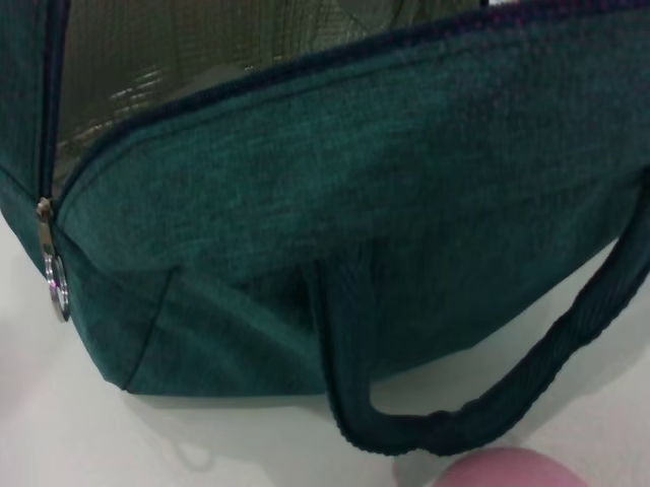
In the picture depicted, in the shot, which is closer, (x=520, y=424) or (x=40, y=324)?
(x=520, y=424)

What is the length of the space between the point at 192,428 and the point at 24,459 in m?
0.064

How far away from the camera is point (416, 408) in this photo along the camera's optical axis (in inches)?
9.60

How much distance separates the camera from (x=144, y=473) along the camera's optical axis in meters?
0.230

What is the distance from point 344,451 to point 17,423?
0.133 metres

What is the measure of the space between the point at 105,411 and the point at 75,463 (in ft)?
0.075

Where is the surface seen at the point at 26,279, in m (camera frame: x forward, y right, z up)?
(0.315, -0.155, -0.017)

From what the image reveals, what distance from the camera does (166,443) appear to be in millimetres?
239

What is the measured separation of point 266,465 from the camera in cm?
23.0

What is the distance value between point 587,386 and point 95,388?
0.202 m

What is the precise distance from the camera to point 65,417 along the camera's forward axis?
25.1 centimetres

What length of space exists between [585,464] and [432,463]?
2.14 inches

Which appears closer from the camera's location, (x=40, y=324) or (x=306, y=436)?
(x=306, y=436)

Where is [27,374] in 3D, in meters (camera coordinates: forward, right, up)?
(0.269, -0.131, -0.056)

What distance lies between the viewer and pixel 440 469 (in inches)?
8.84

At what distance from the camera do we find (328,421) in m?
0.242

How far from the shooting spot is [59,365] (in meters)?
0.271

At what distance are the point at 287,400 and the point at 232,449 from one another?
29 mm

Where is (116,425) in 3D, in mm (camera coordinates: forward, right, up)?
(246, -85, -72)

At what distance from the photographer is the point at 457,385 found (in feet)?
0.823
